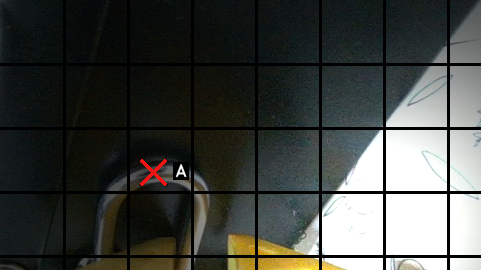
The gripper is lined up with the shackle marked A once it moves 11 mm left and 30 mm up.
